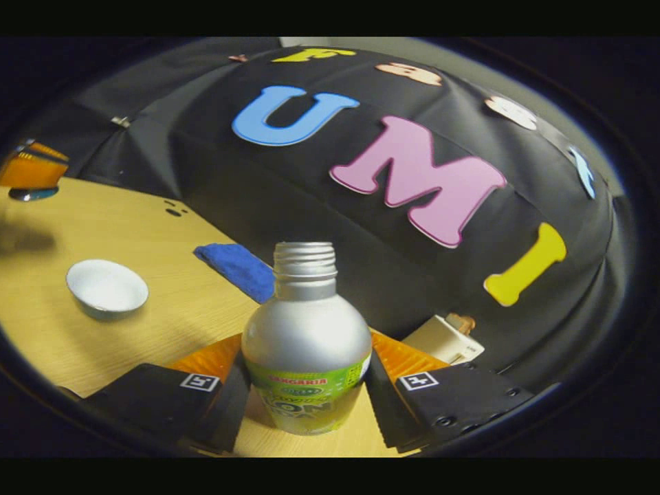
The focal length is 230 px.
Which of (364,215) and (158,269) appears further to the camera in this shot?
(364,215)

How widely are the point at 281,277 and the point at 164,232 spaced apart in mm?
430

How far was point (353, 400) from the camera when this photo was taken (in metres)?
0.100

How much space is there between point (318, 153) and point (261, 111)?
0.692 ft

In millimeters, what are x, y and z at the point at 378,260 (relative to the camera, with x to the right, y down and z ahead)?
(119, 36, 520)

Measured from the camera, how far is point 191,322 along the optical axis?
0.715 ft

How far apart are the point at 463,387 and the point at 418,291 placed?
0.494 meters

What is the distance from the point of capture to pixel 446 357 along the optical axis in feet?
1.232

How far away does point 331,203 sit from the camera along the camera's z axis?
19.90 inches

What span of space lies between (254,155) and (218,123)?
6.45 inches

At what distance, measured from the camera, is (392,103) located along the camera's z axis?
1.392ft

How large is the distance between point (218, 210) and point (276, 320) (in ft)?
1.909

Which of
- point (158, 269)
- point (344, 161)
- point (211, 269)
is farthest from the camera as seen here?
point (344, 161)

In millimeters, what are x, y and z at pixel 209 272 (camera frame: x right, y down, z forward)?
(-226, 53, 361)

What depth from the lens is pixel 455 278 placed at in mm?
485

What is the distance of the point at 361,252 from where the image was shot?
52.2 cm

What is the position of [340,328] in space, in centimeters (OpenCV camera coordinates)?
(0.6, 4.2, 9.3)

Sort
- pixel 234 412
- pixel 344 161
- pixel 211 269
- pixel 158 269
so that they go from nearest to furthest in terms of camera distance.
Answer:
pixel 234 412 < pixel 158 269 < pixel 211 269 < pixel 344 161

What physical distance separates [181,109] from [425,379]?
29.69 inches

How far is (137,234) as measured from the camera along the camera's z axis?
291 mm

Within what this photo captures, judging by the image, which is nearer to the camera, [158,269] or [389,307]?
[158,269]

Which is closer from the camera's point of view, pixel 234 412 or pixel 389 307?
pixel 234 412

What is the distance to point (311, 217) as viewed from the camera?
0.525 meters
